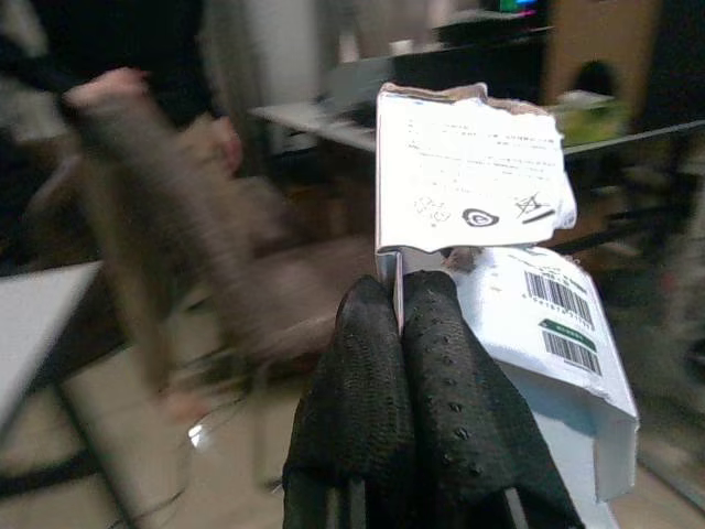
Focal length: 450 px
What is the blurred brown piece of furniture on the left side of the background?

It appears to be a chair.

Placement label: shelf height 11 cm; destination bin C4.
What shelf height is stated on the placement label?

11 cm

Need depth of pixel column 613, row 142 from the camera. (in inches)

Close to 34.1 inches.

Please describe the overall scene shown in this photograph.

A dark two-fingered gripper is positioned at a white item with torn edges, printed text and barcodes. Behind it is a blurred indoor workspace with desks, a chair and a person standing to the left. Various items rest on the desk in the background.

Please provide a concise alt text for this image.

A black robotic gripper reaches a torn white package in a cluttered indoor workspace.

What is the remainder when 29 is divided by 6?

Five

